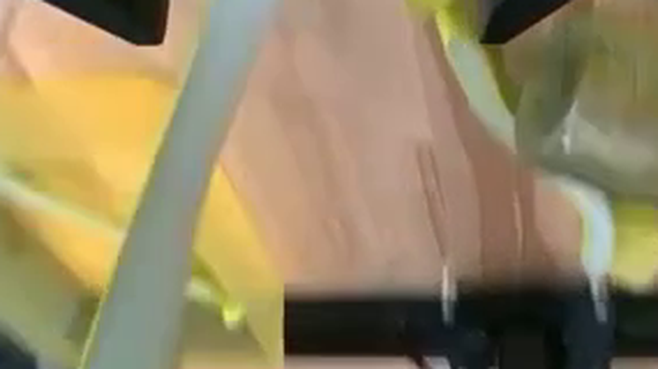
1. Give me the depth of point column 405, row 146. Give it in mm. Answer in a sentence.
The z-distance from the camera to point column 405, row 146 is 443 mm.
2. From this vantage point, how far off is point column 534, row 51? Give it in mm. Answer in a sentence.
The depth of point column 534, row 51 is 368 mm.
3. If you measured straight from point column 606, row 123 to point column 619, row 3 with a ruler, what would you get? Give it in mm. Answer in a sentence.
The direct distance between point column 606, row 123 and point column 619, row 3 works out to 64 mm.
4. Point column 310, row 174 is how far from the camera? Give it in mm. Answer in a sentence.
Point column 310, row 174 sits 476 mm from the camera.
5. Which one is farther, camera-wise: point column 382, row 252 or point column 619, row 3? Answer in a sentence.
Ranking point column 382, row 252 and point column 619, row 3 by depth, the farther comes out as point column 382, row 252.
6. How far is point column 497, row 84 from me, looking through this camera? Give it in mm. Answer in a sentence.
Measured from the camera, point column 497, row 84 is 362 mm away.
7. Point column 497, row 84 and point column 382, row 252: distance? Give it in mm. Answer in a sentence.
Going straight from point column 497, row 84 to point column 382, row 252 covers 204 mm.
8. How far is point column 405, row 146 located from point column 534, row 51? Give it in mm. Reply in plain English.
Straight-line distance, point column 405, row 146 to point column 534, row 51: 104 mm.
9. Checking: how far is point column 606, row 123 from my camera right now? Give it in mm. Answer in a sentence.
From where the picture was taken, point column 606, row 123 is about 321 mm away.
